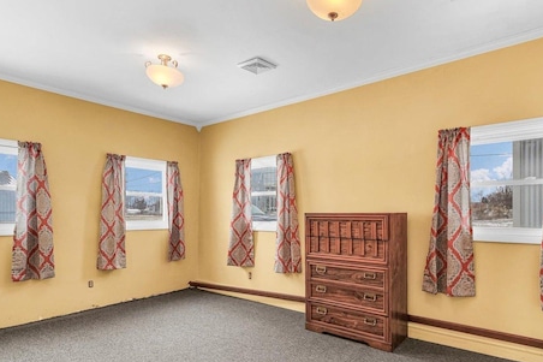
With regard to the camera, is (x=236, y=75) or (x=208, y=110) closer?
(x=236, y=75)

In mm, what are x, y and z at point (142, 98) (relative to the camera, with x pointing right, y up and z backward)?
(-1660, 1058, -4728)

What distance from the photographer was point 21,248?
155 inches

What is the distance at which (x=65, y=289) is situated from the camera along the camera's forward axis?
4310 millimetres

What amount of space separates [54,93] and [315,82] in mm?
3120

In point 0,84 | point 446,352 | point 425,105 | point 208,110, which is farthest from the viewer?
point 208,110

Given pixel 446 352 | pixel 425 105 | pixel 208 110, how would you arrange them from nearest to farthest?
pixel 446 352 < pixel 425 105 < pixel 208 110

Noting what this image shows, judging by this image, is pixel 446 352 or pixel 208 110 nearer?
pixel 446 352

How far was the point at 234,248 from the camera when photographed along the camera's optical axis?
4.94 m

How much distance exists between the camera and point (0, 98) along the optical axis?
4037 millimetres

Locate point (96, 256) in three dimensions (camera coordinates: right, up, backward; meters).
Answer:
(-2.27, -1.01, -4.62)

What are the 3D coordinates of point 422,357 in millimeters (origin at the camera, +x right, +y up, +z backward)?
(1319, -1543, -2800)

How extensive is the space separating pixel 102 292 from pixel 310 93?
148 inches

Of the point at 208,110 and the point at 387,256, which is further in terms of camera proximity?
the point at 208,110

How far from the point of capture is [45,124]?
4332 millimetres

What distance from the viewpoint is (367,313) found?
10.3 ft

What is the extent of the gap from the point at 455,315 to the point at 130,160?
4536 millimetres

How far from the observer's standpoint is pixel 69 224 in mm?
4425

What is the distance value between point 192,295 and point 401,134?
12.3ft

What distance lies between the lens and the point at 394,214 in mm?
3176

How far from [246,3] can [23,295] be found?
3.91 meters

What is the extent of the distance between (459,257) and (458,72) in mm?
1750

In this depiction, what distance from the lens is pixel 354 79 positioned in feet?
13.0
